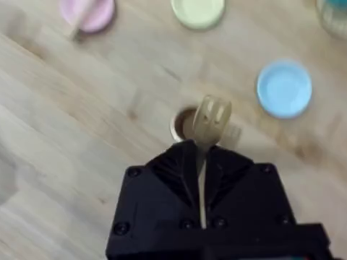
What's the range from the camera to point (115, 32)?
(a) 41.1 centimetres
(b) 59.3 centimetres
(a)
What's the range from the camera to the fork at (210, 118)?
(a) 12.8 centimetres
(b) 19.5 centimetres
(b)
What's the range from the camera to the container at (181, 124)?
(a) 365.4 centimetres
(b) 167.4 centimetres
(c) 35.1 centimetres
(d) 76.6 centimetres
(c)
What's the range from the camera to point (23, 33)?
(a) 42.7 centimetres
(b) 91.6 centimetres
(a)
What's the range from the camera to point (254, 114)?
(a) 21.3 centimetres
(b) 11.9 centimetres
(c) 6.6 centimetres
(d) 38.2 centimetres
(d)
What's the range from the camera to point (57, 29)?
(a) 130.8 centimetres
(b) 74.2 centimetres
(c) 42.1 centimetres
(c)
